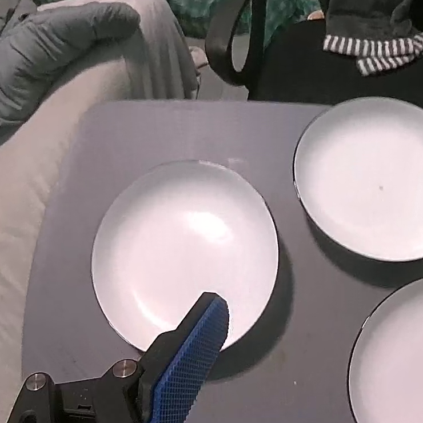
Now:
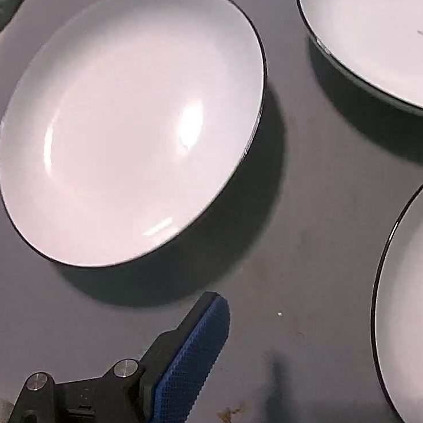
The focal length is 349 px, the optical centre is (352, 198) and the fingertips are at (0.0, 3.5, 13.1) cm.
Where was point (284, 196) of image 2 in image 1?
[294, 312]
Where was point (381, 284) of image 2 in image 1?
[353, 363]
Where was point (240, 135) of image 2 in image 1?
[266, 281]
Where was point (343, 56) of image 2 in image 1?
[326, 223]
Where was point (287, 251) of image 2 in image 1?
[298, 344]
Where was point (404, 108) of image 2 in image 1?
[366, 257]
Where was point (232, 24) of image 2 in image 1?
[251, 198]
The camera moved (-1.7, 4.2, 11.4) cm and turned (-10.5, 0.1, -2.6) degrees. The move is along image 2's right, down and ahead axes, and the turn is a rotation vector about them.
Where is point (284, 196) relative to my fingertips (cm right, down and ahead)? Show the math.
Match in image 1: (294, 312)
Lens distortion: too large to triangulate
Depth ≈ 17.7 cm
Right of the camera = (x - centre x) * depth / focal length = (284 - 352) * 17.7 / 349 = -3.4 cm
Down from the camera = (y - centre y) * depth / focal length = (196 - 198) * 17.7 / 349 = -0.1 cm
Offset = (right, down, depth) - fingertips = (-3.4, -0.1, 17.7) - (0.0, 3.5, 13.1) = (-3.4, -3.6, 4.6) cm
If I closed now, would that point be between the fingertips? no
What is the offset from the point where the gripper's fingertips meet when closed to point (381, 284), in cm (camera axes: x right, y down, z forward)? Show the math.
Match in image 1: (353, 363)
Lens distortion: noticeable, but triangulation still works here
Corrected for the turn = (353, 363) rotated by (10.5, -0.1, 2.6) degrees = (347, 290)
Shift in x = 347 - 381 = -34 px
Pixels from centre = 347 - 352 = -5 px
Depth = (focal length * move right - pixels from centre * move ahead) / shift = (349 * (-1.7) - (-5) * 11.4) / (-34) = (-593.3 - (-57)) / (-34) = -536.3 / (-34) = 15.8 cm
Right of the camera = (x - centre x) * depth / focal length = (381 - 352) * 15.8 / 349 = 1.3 cm
Down from the camera = (y - centre y) * depth / focal length = (284 - 198) * 15.8 / 349 = 3.9 cm
Offset = (right, down, depth) - fingertips = (1.3, 3.9, 15.8) - (0.0, 3.5, 13.1) = (1.3, 0.4, 2.7) cm
If I closed now, would that point be between the fingertips? no
